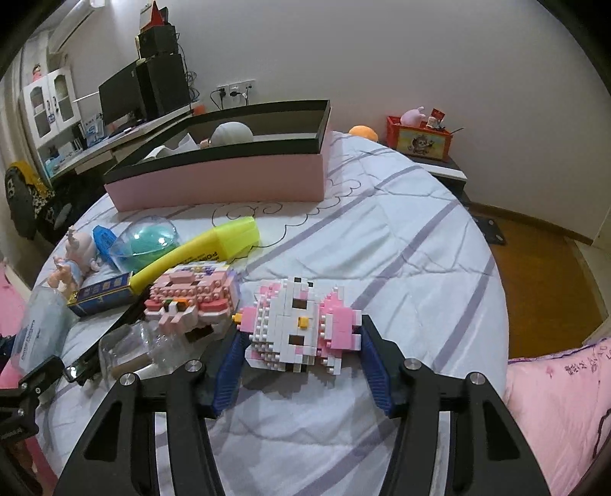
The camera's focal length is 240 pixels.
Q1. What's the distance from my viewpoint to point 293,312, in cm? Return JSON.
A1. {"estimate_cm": 9.8}

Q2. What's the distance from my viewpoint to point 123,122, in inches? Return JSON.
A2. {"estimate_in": 44.7}

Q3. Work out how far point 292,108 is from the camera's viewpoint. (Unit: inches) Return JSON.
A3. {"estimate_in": 13.2}

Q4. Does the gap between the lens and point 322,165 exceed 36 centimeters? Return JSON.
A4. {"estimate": false}

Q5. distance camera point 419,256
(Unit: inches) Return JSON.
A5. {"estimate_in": 5.9}

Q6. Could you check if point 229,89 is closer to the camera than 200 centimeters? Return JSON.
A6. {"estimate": true}

